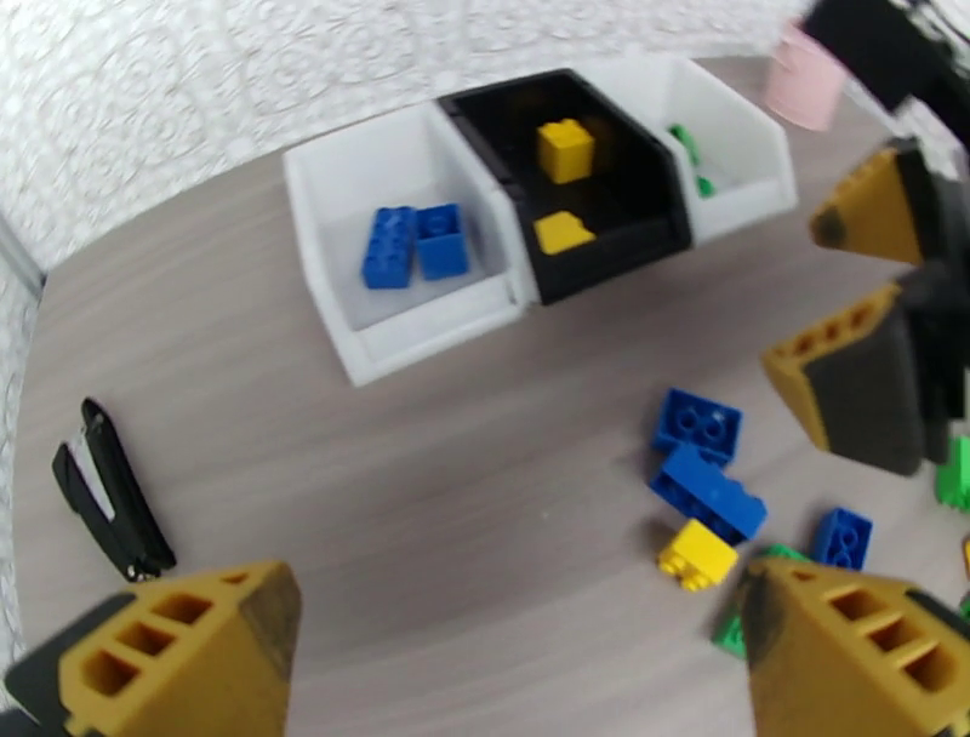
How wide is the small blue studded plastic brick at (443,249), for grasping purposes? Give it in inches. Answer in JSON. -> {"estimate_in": 1.2}
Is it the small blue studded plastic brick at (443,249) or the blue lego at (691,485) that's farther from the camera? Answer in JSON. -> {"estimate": "small blue studded plastic brick"}
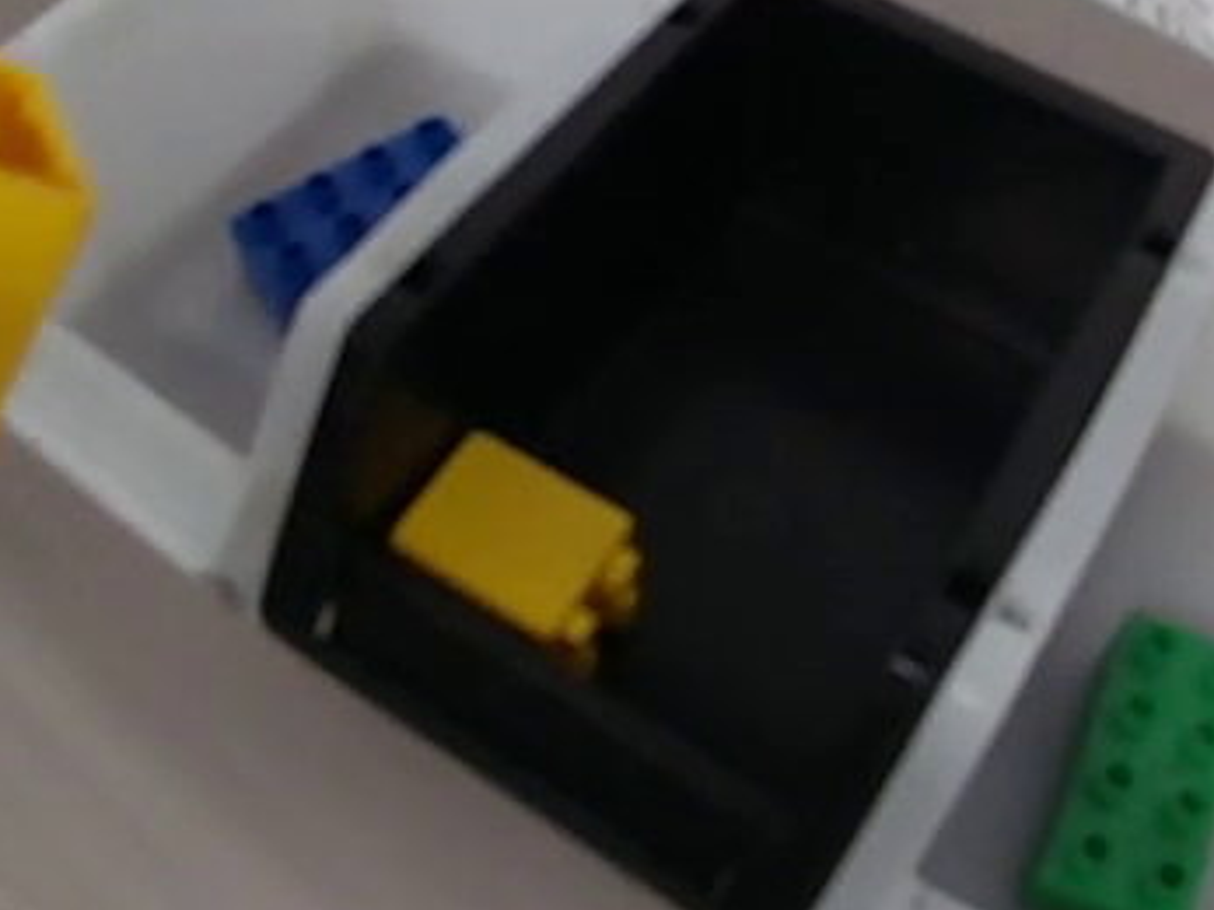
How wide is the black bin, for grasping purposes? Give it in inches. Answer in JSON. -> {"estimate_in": 4.6}
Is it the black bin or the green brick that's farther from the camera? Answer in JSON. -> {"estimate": "black bin"}
